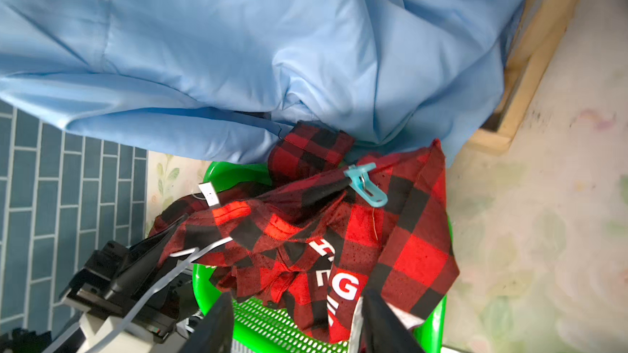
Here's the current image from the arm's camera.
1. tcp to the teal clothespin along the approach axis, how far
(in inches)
4.2 inches
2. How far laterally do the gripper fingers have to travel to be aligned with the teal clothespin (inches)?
2.3 inches to the right
